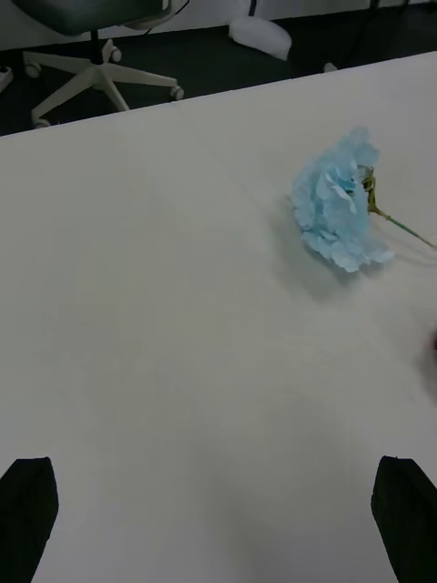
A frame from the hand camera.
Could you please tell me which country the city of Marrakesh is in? Marrakesh is in Morocco.
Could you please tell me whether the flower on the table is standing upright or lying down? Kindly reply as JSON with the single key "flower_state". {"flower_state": "lying down"}
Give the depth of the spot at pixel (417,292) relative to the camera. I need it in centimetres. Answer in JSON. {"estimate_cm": 41.1}
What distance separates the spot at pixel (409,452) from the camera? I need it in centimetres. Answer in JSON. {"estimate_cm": 31.6}
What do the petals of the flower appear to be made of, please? The petals appear to be made of fabric, as on an artificial flower.
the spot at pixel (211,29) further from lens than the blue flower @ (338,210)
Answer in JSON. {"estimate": true}
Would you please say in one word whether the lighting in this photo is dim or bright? Dim
